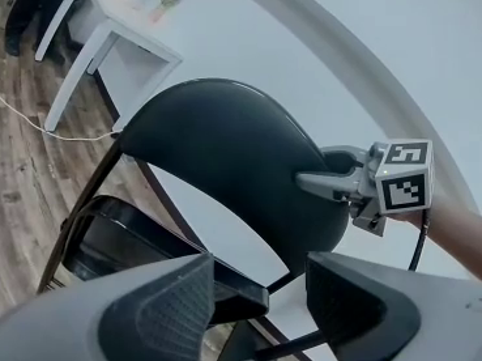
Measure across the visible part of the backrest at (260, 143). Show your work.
Real size ≈ 17.9 cm
Edge pixels: (219, 202), (284, 110)
Size in pixels = √((284 − 219)² + (202 − 110)²) = 113 px
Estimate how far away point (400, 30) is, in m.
0.747
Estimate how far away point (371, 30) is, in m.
0.782
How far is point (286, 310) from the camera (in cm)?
110.5
